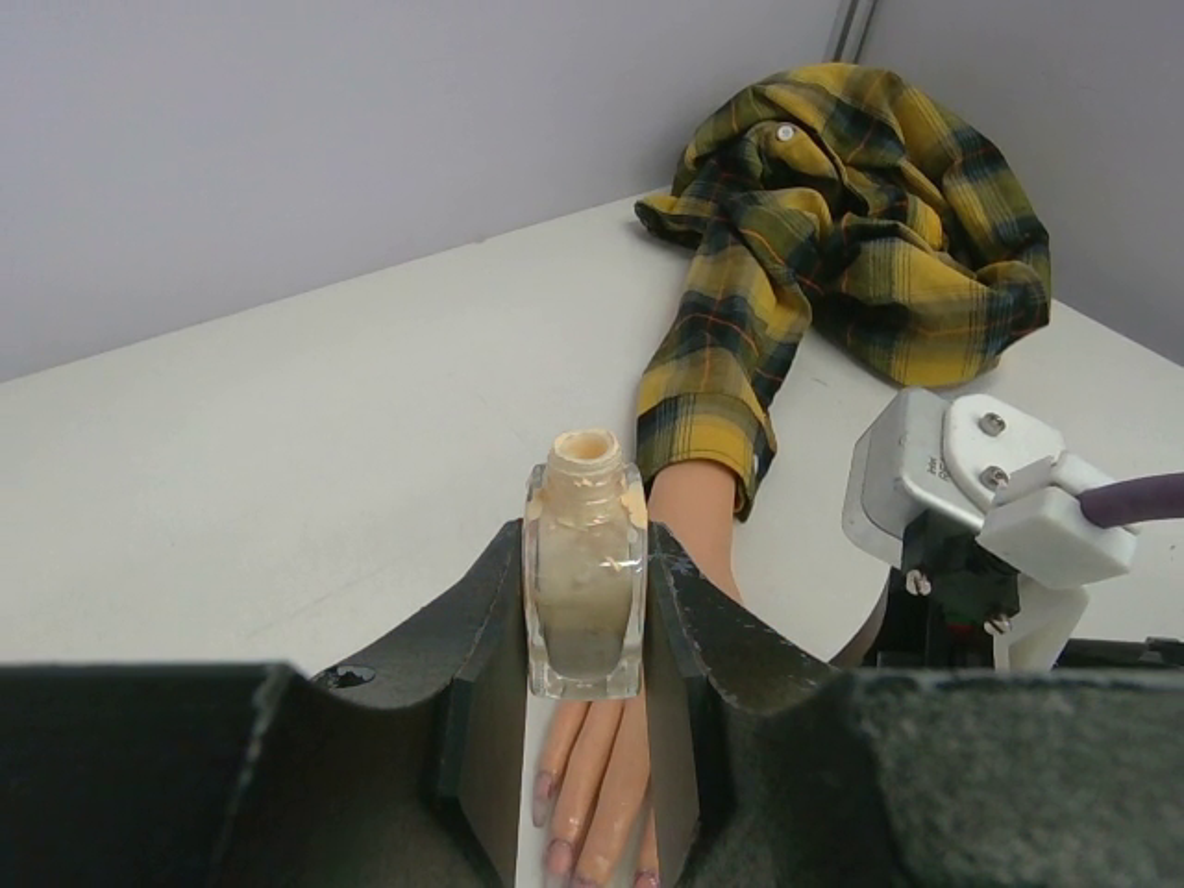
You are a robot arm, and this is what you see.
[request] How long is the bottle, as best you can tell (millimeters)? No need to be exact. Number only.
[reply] 46
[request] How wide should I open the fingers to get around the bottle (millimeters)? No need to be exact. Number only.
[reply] 19
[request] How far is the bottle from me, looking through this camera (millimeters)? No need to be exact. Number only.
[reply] 116
